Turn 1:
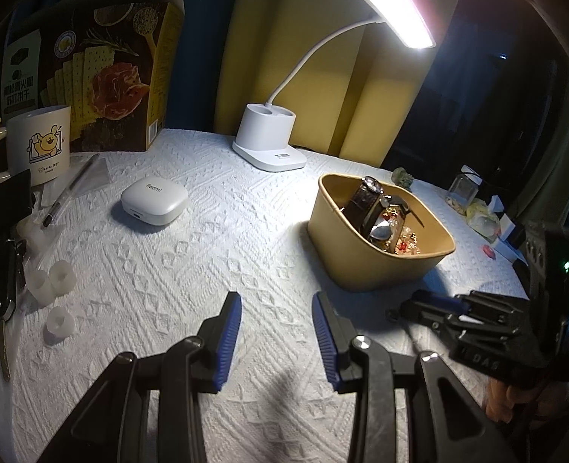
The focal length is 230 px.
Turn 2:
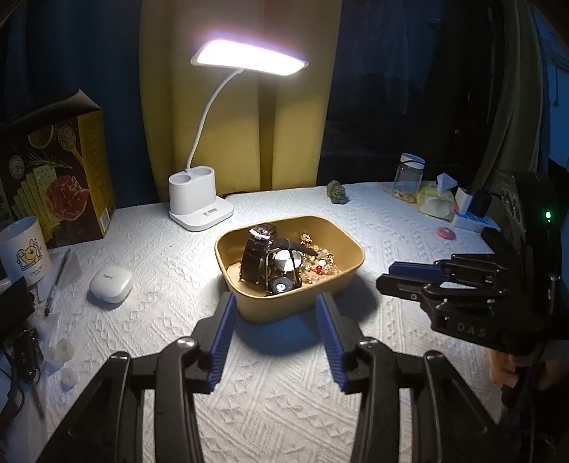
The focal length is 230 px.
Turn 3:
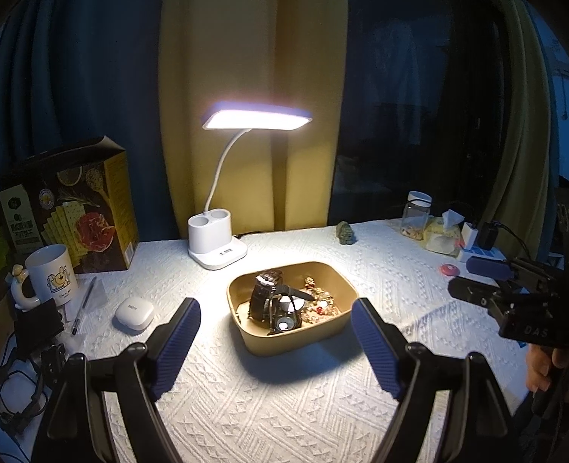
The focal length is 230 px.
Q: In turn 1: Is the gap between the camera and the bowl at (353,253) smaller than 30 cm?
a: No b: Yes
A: b
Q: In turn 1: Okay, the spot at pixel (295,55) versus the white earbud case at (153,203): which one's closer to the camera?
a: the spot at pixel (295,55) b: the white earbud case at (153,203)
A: b
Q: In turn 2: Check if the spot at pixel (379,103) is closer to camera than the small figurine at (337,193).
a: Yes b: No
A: b
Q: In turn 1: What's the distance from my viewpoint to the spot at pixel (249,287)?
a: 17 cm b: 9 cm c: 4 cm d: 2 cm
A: a
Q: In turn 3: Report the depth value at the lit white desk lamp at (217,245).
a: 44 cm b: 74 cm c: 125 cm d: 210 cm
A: a
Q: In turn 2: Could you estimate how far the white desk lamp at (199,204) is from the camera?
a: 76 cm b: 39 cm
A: b
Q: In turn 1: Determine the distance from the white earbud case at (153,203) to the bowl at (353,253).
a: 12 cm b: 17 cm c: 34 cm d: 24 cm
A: b
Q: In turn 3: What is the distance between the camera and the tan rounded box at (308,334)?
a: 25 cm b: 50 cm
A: a
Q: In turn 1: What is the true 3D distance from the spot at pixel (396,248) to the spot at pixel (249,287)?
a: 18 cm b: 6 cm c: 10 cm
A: a
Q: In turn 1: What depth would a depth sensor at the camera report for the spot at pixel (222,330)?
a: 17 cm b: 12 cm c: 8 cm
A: c
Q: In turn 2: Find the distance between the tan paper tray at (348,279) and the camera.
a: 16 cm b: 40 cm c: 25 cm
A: c
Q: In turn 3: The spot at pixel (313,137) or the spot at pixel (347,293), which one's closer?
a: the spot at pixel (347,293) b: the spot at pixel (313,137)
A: a
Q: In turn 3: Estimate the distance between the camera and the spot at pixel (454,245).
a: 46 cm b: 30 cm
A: a
